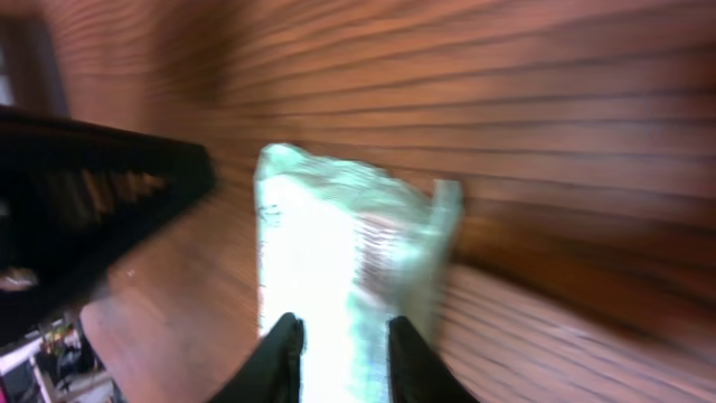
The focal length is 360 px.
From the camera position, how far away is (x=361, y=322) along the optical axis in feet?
0.424

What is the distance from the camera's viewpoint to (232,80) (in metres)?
0.166

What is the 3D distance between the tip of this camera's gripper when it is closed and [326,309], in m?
0.048

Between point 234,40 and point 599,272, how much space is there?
0.159 meters

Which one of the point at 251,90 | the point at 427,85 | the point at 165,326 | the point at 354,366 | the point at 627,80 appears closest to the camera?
the point at 627,80

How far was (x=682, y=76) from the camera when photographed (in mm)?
68

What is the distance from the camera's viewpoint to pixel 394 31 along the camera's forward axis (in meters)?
0.106

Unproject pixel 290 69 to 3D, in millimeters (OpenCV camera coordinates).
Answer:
(-25, -50, 139)

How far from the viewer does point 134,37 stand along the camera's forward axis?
226 millimetres

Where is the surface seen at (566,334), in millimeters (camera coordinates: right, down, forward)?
(55, 35, 93)

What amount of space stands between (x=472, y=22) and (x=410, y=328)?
0.251 ft

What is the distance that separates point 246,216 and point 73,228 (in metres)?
0.080

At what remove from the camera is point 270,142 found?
0.157m

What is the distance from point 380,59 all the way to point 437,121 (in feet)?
0.089

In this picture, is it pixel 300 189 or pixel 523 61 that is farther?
pixel 300 189

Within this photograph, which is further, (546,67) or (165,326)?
(165,326)

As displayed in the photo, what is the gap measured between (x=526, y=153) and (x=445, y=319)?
0.191 ft

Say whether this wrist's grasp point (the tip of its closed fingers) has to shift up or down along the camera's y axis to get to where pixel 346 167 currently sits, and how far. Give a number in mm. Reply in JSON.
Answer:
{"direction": "up", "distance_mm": 46}

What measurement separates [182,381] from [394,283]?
28.9cm

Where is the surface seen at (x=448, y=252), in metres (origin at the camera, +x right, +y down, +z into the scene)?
(0.028, 0.016, 0.111)

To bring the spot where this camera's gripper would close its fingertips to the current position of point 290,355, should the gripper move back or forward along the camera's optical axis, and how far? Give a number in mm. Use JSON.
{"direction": "back", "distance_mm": 19}

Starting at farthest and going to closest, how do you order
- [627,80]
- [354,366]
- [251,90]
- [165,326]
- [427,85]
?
[165,326] > [251,90] > [354,366] > [427,85] > [627,80]

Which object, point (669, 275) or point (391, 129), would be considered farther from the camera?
point (391, 129)

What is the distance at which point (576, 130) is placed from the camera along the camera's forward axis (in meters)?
0.082

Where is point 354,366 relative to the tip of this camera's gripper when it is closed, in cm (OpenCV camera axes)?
(0.0, 2.6, 3.7)

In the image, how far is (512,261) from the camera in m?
0.098

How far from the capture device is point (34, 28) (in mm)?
364
